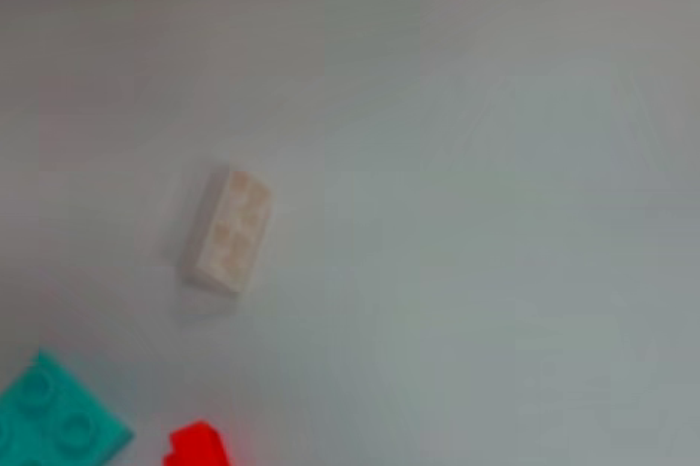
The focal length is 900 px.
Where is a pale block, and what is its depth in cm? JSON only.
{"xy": [230, 228], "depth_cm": 24.7}
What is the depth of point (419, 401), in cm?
24.4
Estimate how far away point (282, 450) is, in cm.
24.2
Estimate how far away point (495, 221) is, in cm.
25.6
